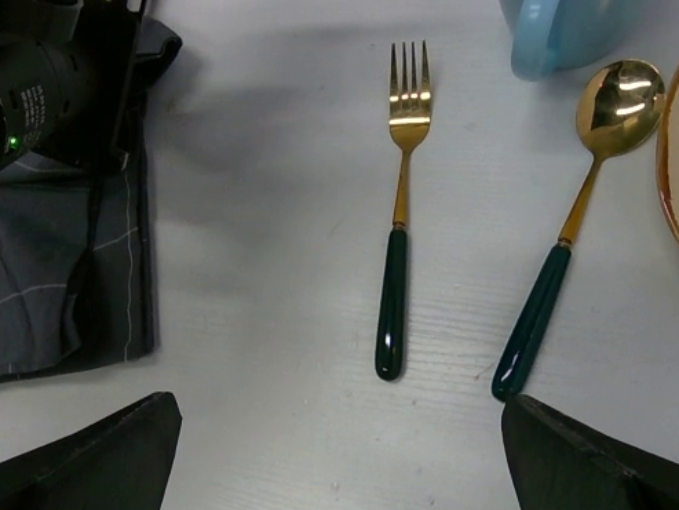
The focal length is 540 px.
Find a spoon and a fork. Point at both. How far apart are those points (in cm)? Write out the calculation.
Spoon: pixel (624, 97), depth ≈ 26.1 cm
Fork: pixel (411, 102), depth ≈ 31.4 cm
Offset in the image plane ≈ 9.9 cm
Depth offset = 31.4 − 26.1 = 5.3 cm
Straight-line distance = √(offset in the image plane² + depth offset²) = √(9.9² + 5.3²) = 11.2 cm
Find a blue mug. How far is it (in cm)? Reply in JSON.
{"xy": [541, 31], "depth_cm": 21.0}
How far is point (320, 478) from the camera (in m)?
0.299
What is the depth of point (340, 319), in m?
0.310
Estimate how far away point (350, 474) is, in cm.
29.4
